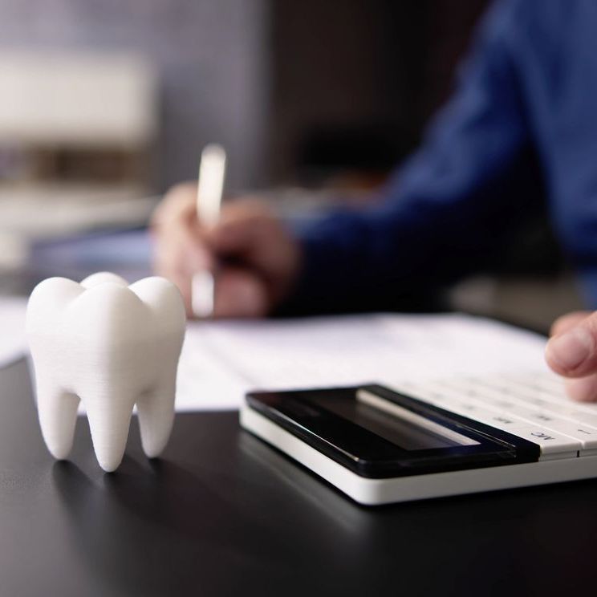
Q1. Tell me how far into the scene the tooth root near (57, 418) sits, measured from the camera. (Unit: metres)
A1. Around 0.364 metres.

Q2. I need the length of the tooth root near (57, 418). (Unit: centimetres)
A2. Around 2.2 centimetres long.

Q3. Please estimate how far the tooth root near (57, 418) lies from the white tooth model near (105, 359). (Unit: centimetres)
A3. They're about 3.2 centimetres apart.

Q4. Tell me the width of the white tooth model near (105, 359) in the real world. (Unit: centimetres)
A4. I'd estimate 4.1 centimetres.

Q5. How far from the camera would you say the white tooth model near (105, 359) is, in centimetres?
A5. The white tooth model near (105, 359) sits about 34.5 centimetres away.

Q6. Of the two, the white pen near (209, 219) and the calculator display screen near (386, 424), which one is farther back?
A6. The white pen, I'd say.

